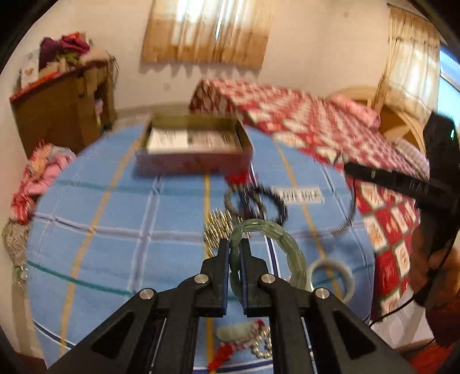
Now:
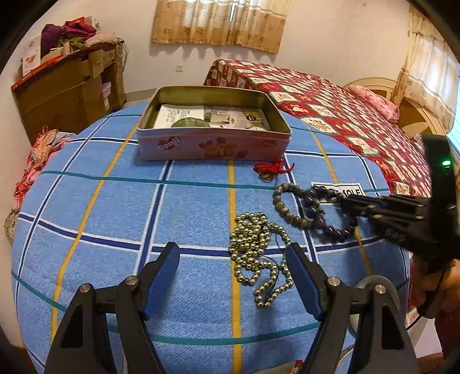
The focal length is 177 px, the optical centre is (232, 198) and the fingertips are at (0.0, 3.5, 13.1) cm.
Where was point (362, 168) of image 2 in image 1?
[322, 175]
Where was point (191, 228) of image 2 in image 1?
[177, 223]
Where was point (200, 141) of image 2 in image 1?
[183, 160]
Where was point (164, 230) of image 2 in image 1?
[157, 224]
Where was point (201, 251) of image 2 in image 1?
[183, 238]
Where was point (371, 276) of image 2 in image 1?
[324, 258]
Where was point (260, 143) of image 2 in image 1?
[229, 161]
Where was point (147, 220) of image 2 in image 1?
[144, 217]
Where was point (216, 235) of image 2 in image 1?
[194, 227]
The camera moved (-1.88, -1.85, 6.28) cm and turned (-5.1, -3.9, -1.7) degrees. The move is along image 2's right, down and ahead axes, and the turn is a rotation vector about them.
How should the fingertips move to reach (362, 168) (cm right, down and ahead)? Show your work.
Same point in image 1: (322, 175)
Lens distortion: too large to triangulate
Depth by eye ≈ 24.5 cm
Right of the camera ≈ 22.7 cm
Down from the camera ≈ -5.2 cm
From the fingertips = (right, down, depth) − fingertips = (22.7, -5.2, 24.5) − (0.0, 3.5, 13.1) = (22.7, -8.7, 11.4) cm
Between the fingers? no
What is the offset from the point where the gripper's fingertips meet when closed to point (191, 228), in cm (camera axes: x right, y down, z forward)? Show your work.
Same point in image 1: (177, 223)
Lens distortion: small
Without the rotation = (177, 223) rotated by (5.1, 3.9, 1.7) degrees = (190, 205)
Shift in y = 205 − 228 = -23 px
Pixels from centre = 205 − 198 = 7 px
Depth = (focal length × move down − pixels from centre × move ahead) ÷ shift = (177 × (-1.85) − 7 × 6.28) ÷ (-23) = (-327.45 − 43.96) ÷ (-23) = -371.41 ÷ (-23) = 16.1 cm
Right of the camera = (x − centre x) × depth ÷ focal length = (191 − 232) × 16.1 ÷ 177 = -3.7 cm
Down from the camera = (y − centre y) × depth ÷ focal length = (228 − 198) × 16.1 ÷ 177 = 2.7 cm
From the fingertips = (right, down, depth) − fingertips = (-3.7, 2.7, 16.1) − (0.0, 3.5, 13.1) = (-3.7, -0.8, 3.0) cm
Between the fingers? no
